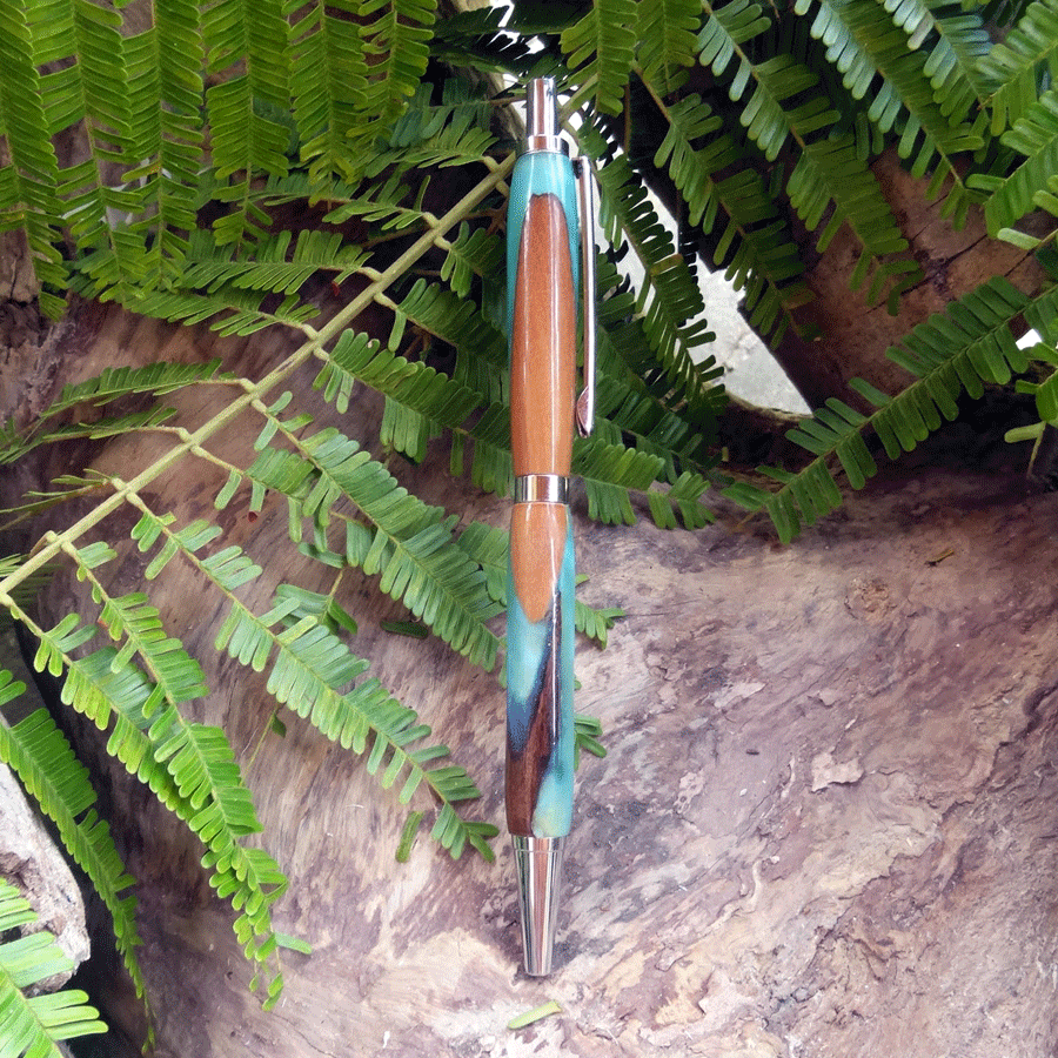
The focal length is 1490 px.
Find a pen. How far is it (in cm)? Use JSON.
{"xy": [541, 501], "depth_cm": 22.2}
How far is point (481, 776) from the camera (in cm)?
23.0
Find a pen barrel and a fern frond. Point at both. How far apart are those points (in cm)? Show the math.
Pen barrel: at (541, 671), depth ≈ 21.6 cm
Fern frond: at (165, 731), depth ≈ 20.6 cm
Offset across the image ≈ 5.2 cm
Depth offset = 21.6 - 20.6 = 1.0 cm
Total distance = √(offset across the image² + depth offset²) = √(5.2² + 1.0²) = 5.3 cm
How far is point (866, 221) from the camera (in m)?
0.23
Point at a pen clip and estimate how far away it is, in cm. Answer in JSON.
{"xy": [587, 292], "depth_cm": 23.1}
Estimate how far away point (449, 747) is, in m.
0.23
